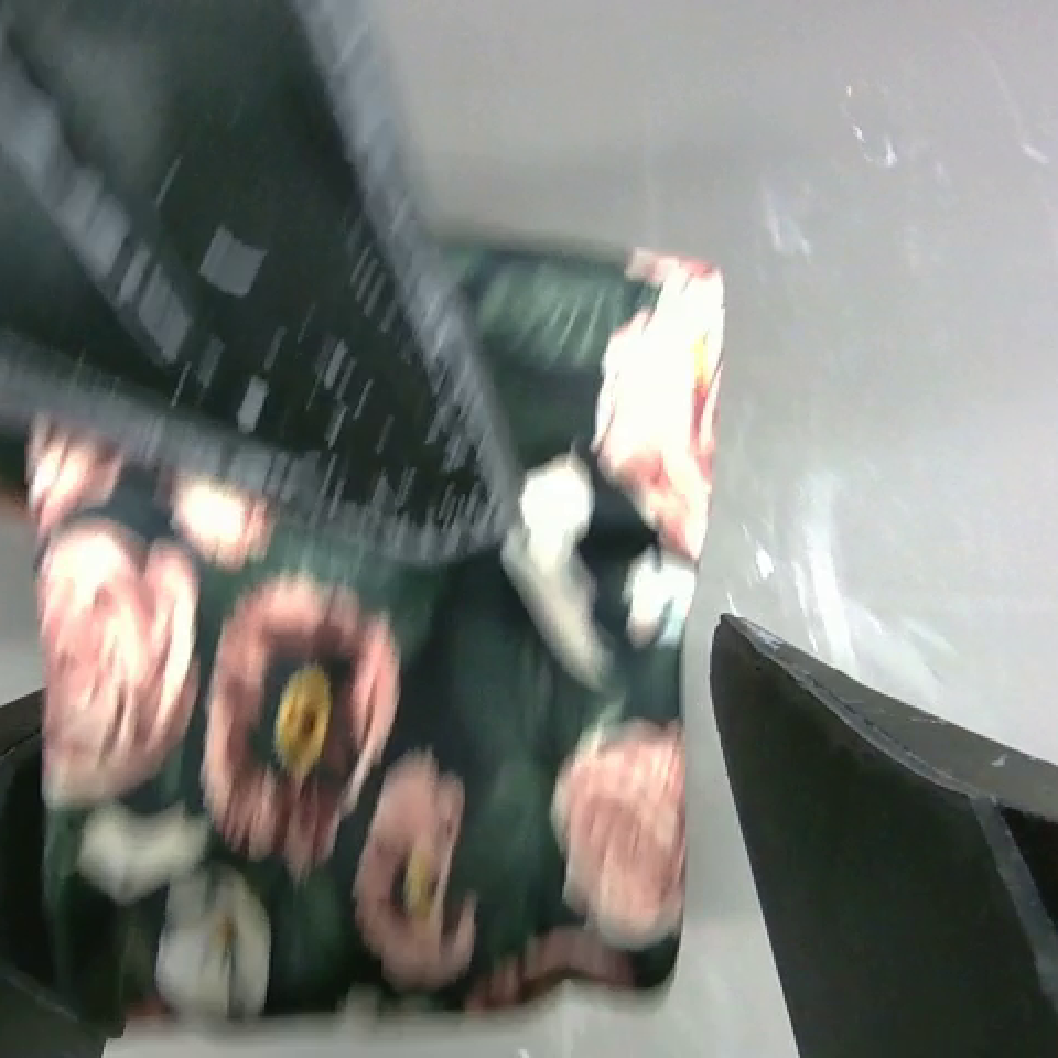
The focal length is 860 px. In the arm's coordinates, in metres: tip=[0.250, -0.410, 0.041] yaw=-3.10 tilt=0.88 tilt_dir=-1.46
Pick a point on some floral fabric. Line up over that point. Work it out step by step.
Floral fabric: at (347, 781)
Spot straight below the gripper: (455, 641)
Error right in the image ≈ -0.003 m
Error up in the image ≈ -0.005 m
Image right, in the arm's axes = (cos(yaw), sin(yaw)) = (cos(-3.10), sin(-3.10)) = (-0.999, -0.042)
Image up, in the arm's axes = (-sin(yaw), cos(yaw)) = (0.042, -0.999)
Move = error right × image right + error up × image up = -0.003 × (-0.999, -0.042) + (-0.005) × (0.042, -0.999) = (0.003, 0.005) m
Target = tip + move = (0.250, -0.410) + (0.003, 0.005) = (0.253, -0.405) m
Length of the move = √(0.003² + 0.005²) = 0.006 m
Lined up before moving (within 0.02 m)? 0.006 < 0.02, so yes
